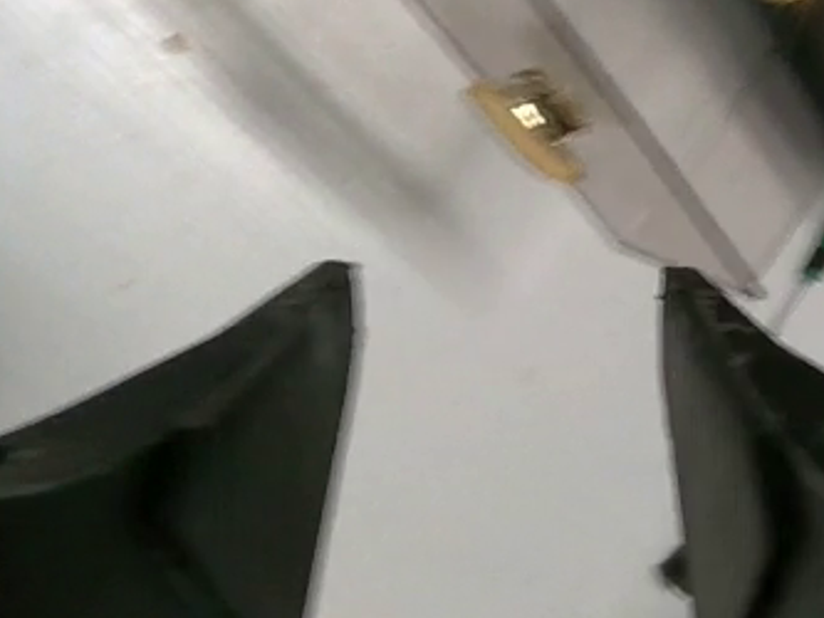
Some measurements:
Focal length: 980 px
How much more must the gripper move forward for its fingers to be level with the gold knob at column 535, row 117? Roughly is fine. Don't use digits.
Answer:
nine centimetres
